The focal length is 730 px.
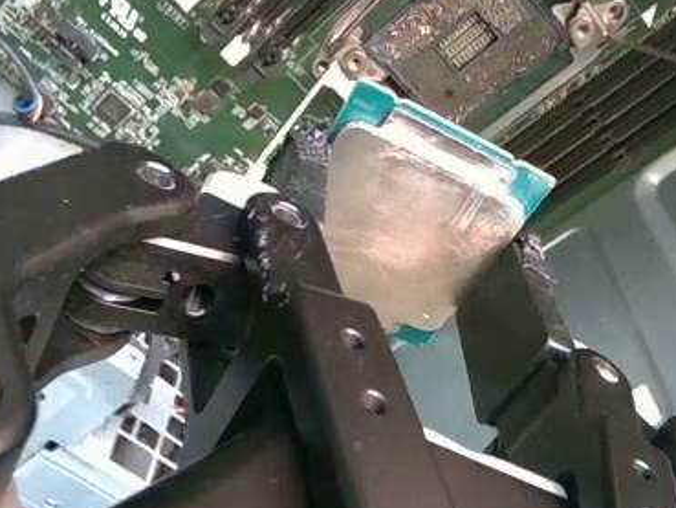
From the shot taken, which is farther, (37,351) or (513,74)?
(513,74)

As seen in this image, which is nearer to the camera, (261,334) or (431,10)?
(261,334)

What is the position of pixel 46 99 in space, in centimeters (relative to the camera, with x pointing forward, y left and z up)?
(29.1, 11.5, 6.1)

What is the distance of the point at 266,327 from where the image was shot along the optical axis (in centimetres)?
9.3

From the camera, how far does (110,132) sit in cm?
29.9

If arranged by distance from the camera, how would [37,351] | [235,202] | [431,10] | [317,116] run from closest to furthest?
[37,351] → [235,202] → [431,10] → [317,116]

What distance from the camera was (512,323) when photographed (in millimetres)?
136

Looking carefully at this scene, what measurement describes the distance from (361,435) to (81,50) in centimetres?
24.9

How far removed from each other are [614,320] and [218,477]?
0.218 metres

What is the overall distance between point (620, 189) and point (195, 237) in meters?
0.238

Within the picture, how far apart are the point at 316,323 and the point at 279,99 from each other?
0.702 feet

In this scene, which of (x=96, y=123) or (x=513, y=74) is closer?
(x=513, y=74)

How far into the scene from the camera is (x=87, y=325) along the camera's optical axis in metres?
0.101

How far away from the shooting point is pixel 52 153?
0.320 meters

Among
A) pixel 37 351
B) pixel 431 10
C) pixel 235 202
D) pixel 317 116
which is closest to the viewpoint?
pixel 37 351

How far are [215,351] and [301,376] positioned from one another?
33mm

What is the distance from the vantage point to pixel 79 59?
281 mm

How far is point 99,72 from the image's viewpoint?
0.284 meters

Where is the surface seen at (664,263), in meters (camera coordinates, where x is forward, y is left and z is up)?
(0.258, -0.118, -0.003)

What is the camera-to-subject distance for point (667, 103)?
281 mm

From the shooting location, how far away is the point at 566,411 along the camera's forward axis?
0.106 m

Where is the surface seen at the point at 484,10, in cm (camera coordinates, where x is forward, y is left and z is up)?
(26.1, -5.3, 8.8)

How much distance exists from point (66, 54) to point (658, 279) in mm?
235
